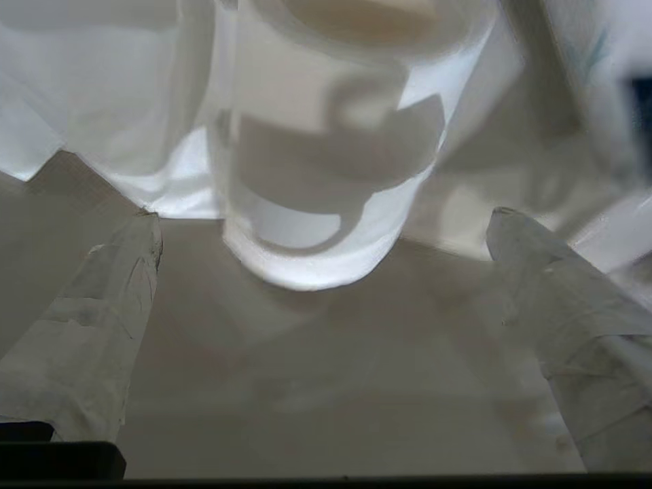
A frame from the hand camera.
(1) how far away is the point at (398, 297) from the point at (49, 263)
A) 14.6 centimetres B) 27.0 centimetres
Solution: A) 14.6 centimetres
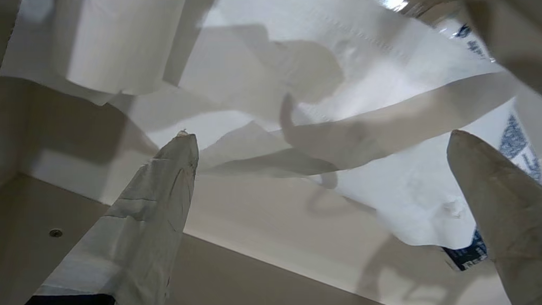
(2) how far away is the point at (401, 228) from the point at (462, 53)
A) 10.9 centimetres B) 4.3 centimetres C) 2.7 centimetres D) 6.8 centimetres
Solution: A) 10.9 centimetres
